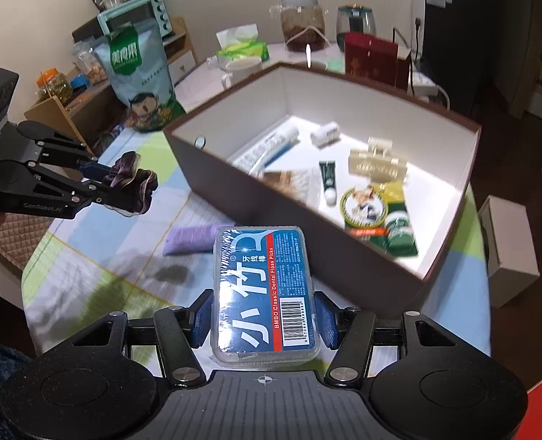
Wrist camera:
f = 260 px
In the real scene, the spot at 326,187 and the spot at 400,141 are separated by 14 centimetres, point to point.
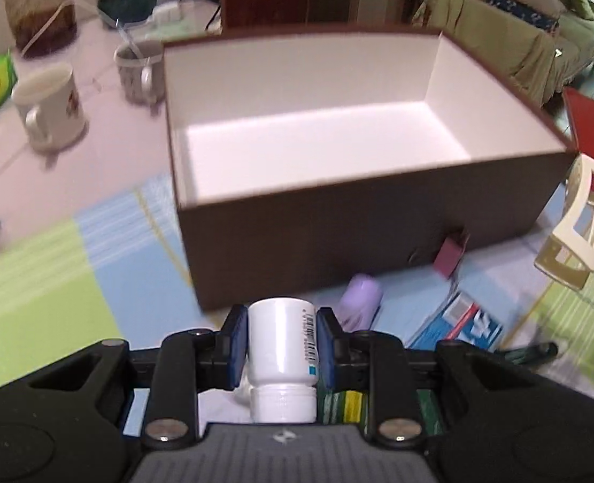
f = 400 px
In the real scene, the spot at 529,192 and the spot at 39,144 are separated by 53 centimetres, point to point.
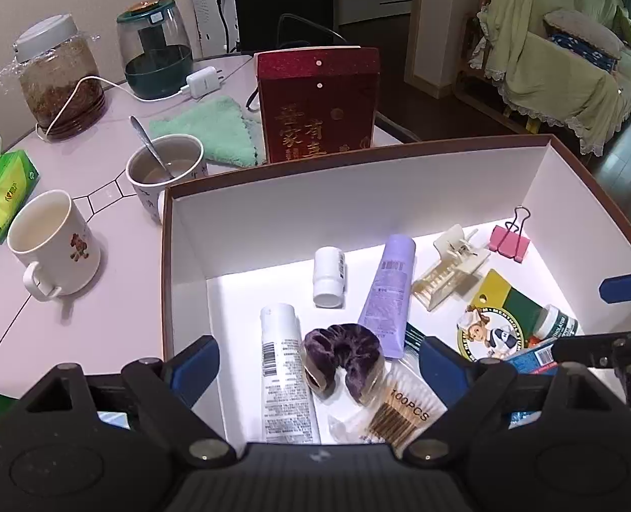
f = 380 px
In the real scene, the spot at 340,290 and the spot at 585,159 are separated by 188 centimetres, point to point.
